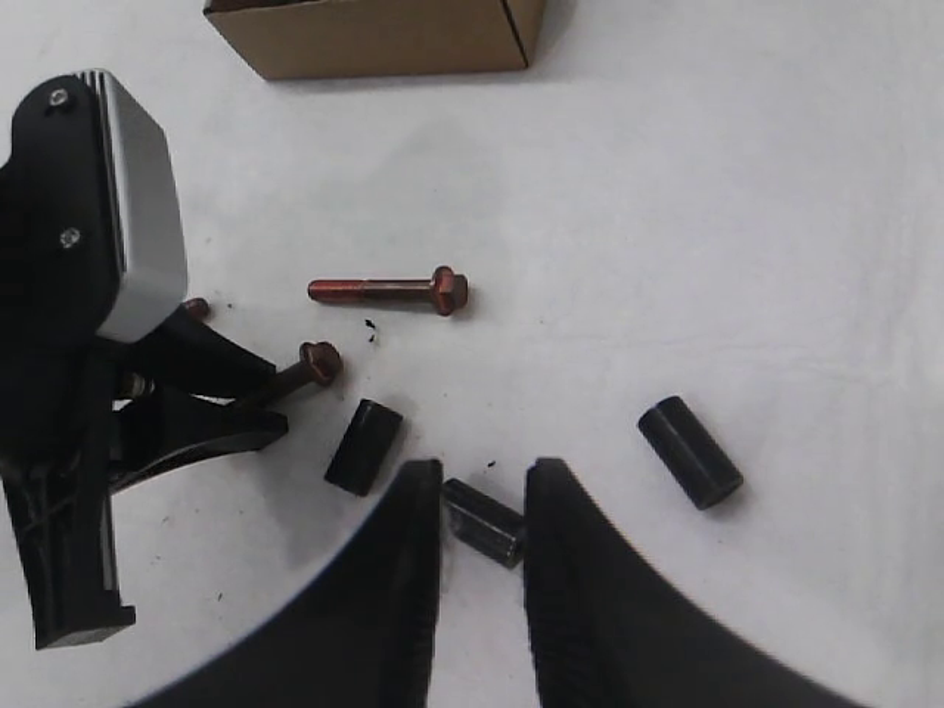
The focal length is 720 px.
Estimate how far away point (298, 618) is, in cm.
7.3
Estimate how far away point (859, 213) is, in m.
0.26
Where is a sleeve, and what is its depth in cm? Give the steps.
Location: (483, 522)
Endpoints: (469, 546), (495, 499)
Size in pixels = sqrt((495 - 469)^2 + (546 - 499)^2) = 54 px
Actual size: about 1.7 cm
Distance from the camera = focal length * actual size / size in pixels = 720 * 1.7 / 54 = 22.7 cm
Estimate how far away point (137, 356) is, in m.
0.24
